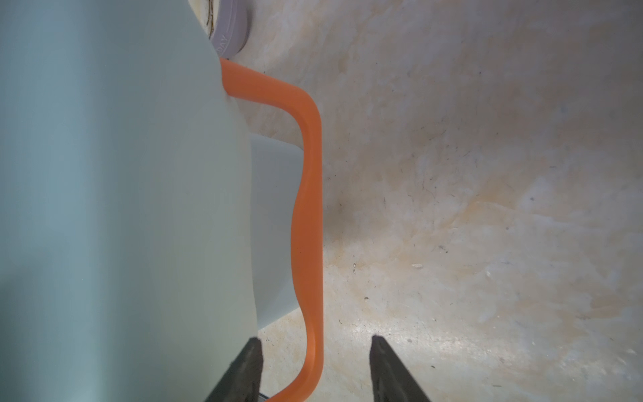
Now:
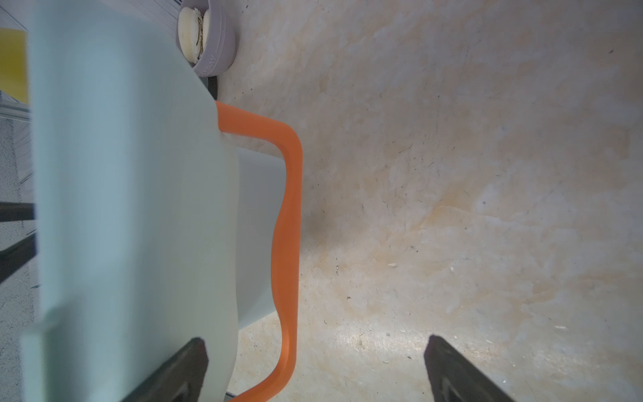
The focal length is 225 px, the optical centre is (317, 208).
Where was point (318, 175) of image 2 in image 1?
[335, 164]
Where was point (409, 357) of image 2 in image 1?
[433, 366]
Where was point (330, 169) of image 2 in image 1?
[348, 158]
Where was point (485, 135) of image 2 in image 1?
[538, 119]
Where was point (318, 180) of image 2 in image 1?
[335, 171]
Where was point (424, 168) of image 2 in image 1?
[459, 158]
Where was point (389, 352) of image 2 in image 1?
[410, 359]
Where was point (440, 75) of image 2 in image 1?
[483, 48]
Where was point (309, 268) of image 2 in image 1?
[323, 264]
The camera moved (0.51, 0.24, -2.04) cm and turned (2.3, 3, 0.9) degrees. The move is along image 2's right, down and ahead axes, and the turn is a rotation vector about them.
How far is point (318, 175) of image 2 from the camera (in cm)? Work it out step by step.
In image 1: (335, 164)
Lens distortion: small
Without the rotation = (335, 164) rotated by (-2.3, -3, -0.9) degrees = (322, 173)
Disparity in x = 322 - 318 = 4 px, too small to triangulate
Estimated depth: about 29.5 cm
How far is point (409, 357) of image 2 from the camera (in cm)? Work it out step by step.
In image 1: (433, 366)
Lens distortion: small, but non-square pixels can throw off triangulation
Estimated depth: about 23.4 cm
